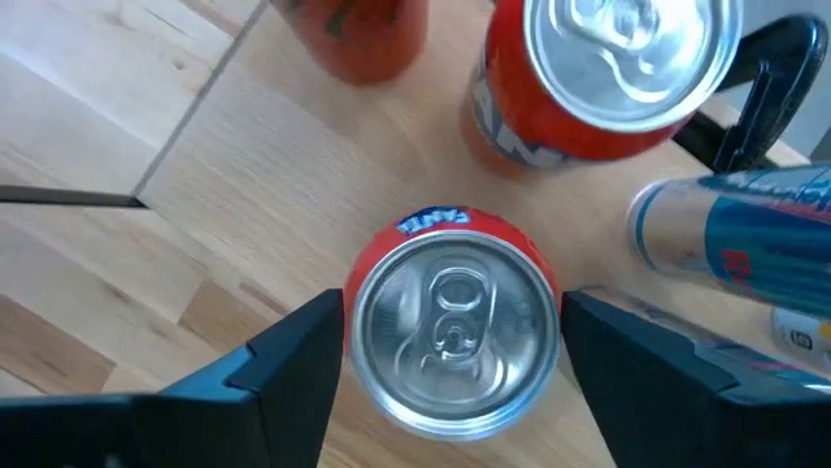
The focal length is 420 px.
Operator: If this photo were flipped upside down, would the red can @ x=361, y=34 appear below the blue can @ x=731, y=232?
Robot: Yes
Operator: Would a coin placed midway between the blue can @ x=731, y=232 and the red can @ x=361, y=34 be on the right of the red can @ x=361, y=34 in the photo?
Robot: Yes
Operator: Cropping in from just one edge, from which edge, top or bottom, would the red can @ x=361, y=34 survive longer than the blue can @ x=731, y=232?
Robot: Bottom
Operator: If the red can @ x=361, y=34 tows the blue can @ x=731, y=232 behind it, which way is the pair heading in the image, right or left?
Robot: Left
